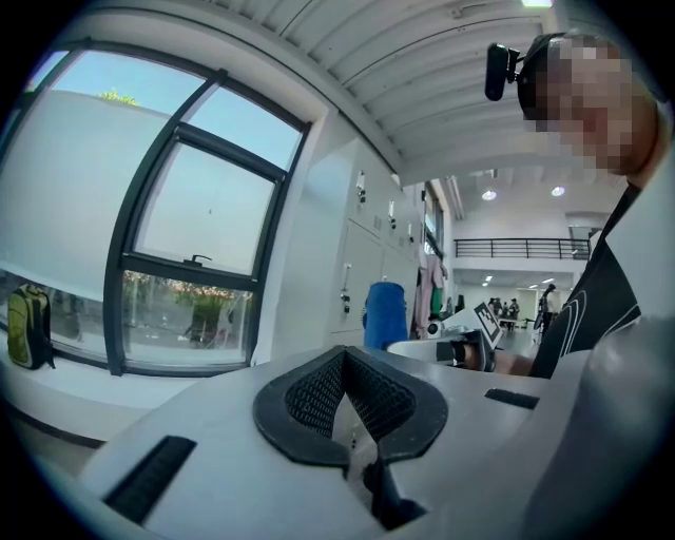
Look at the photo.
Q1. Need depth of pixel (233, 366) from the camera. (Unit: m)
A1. Approximately 0.931 meters

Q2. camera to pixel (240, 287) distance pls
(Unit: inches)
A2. Approximately 37.4 inches

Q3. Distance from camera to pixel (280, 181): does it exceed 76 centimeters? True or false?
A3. True

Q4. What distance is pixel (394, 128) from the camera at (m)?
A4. Approximately 1.348 meters

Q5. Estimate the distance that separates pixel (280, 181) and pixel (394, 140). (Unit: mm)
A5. Approximately 1454 millimeters

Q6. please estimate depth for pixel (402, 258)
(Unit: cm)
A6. Approximately 93.9 centimeters

